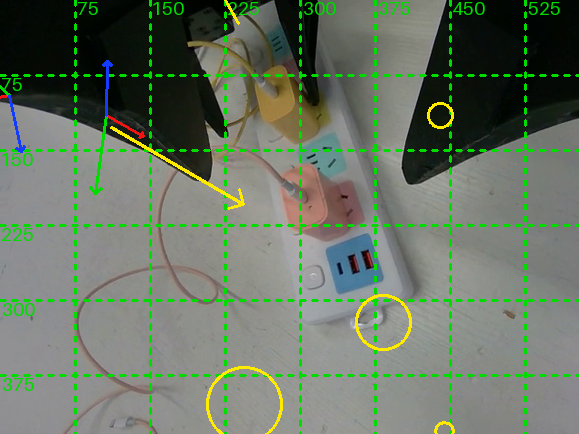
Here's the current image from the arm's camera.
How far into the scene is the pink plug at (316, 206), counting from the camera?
around 219 millimetres
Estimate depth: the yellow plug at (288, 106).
around 246 millimetres
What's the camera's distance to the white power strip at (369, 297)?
around 240 millimetres
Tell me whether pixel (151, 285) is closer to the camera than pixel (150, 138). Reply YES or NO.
NO
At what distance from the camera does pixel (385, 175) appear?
around 278 millimetres
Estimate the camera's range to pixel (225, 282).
around 325 millimetres
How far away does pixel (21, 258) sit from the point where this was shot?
around 487 millimetres
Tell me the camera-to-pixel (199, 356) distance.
around 322 millimetres
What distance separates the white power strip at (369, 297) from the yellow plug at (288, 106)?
around 143 millimetres
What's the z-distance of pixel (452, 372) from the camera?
around 230 millimetres
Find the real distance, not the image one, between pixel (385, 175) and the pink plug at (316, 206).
around 86 millimetres
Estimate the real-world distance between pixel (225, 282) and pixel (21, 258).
around 356 millimetres
